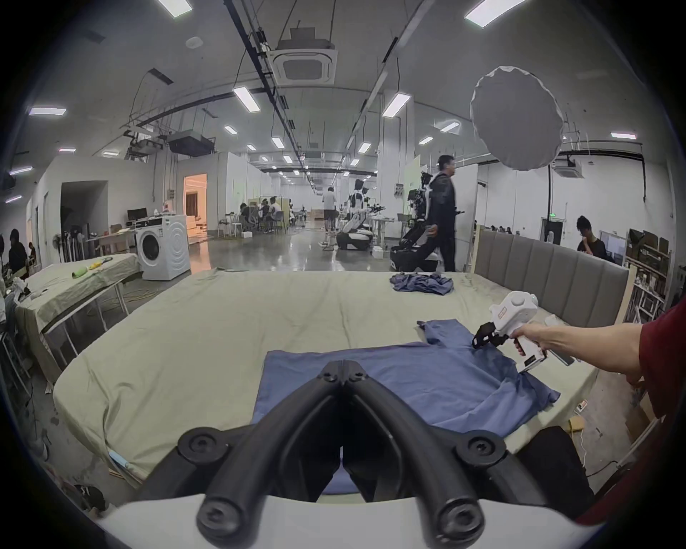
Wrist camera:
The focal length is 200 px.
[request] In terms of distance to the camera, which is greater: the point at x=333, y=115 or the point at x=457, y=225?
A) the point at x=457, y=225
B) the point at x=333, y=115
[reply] B
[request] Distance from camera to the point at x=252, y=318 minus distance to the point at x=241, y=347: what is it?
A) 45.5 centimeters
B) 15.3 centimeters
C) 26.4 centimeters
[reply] B
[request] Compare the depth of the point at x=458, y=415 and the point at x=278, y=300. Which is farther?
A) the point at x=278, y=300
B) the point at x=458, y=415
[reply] A
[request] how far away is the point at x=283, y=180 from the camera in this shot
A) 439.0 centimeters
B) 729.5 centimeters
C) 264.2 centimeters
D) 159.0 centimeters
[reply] B
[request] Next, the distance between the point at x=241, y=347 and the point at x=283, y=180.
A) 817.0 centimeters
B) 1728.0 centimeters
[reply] A
